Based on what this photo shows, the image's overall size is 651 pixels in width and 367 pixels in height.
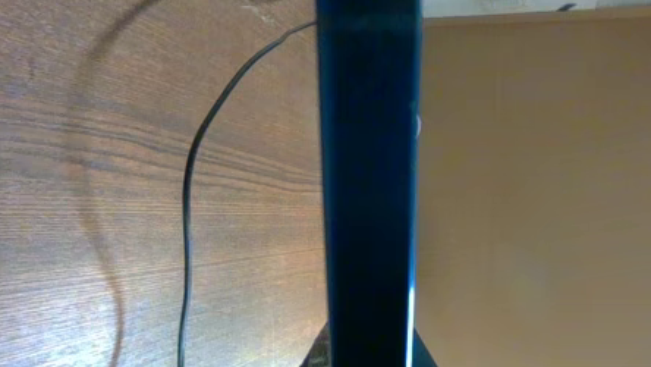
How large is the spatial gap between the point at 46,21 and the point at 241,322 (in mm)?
310

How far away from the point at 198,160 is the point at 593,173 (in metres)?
0.807

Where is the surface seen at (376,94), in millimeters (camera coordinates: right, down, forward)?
(6, -10, 51)

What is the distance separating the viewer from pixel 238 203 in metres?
0.460

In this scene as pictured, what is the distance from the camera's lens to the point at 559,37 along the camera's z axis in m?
0.950

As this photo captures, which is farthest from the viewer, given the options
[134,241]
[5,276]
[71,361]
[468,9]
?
[468,9]

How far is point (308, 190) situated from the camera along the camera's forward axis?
593mm

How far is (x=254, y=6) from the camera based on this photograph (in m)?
0.457

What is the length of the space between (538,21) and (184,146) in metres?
0.873

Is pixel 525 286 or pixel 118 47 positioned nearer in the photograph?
pixel 118 47

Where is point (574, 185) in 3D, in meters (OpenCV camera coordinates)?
(0.501, 0.005, 0.913)

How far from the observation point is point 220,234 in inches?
17.22

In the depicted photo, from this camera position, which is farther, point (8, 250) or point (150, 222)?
point (150, 222)

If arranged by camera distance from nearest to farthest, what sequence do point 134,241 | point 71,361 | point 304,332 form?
point 71,361 → point 134,241 → point 304,332

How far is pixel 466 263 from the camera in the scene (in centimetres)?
99.9

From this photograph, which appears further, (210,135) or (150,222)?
(210,135)

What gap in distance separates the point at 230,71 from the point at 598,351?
870 mm

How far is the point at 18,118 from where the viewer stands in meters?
0.269

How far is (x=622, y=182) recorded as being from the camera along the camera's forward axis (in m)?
0.875

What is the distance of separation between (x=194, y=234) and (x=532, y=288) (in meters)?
0.770

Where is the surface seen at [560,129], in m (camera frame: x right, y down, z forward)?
(0.484, -0.110, 0.932)

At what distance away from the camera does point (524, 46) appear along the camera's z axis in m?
0.980

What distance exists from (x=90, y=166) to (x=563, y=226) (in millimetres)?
877
